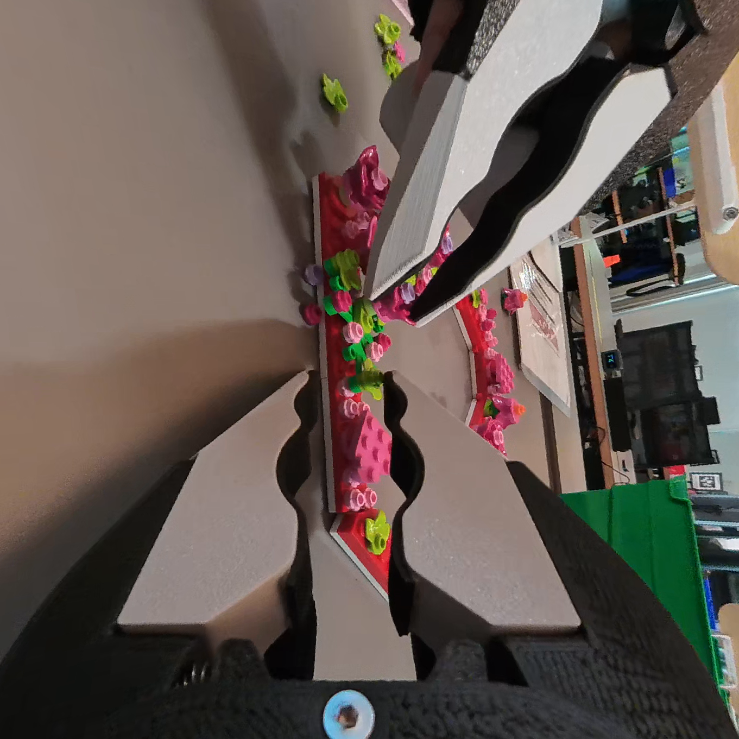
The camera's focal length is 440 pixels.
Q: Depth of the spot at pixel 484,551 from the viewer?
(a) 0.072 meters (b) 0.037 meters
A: a
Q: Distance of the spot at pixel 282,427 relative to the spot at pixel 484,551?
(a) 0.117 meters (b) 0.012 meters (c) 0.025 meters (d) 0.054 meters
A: d
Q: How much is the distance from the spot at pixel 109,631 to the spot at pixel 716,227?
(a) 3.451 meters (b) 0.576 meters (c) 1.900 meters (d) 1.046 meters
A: b
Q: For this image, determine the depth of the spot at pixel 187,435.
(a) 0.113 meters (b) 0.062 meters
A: a
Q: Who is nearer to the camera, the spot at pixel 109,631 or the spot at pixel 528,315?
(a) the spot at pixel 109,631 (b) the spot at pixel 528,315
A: a
